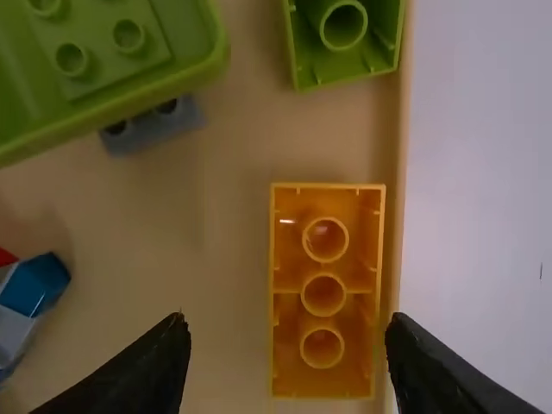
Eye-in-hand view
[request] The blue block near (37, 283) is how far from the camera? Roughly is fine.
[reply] ~104 mm
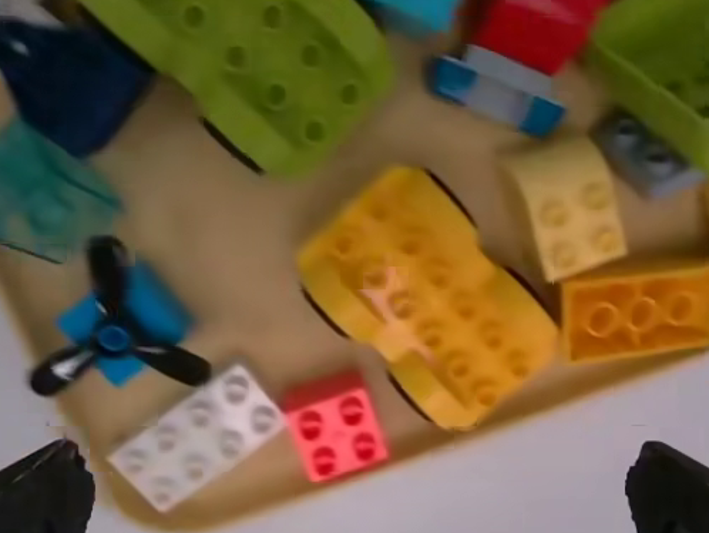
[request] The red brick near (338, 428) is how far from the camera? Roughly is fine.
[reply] ~208 mm
